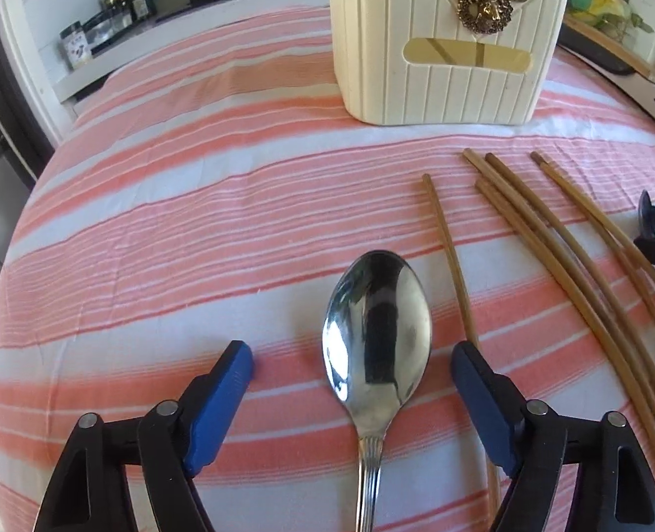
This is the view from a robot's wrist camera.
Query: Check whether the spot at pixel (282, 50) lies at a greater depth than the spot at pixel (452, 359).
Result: Yes.
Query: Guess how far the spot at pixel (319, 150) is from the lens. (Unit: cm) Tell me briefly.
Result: Close to 18.1 centimeters.
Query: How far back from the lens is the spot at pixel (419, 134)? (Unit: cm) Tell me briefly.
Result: 18.4 centimeters, roughly.
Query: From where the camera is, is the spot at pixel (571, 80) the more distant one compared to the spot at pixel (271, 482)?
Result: Yes.
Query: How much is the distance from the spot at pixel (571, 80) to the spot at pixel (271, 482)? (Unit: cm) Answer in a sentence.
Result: I'd say 50.5 centimeters.
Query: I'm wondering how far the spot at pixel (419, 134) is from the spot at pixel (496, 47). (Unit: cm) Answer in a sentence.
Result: I'd say 8.5 centimeters.
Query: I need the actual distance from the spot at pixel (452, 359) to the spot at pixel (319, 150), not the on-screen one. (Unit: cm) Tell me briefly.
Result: ~14.1 centimeters
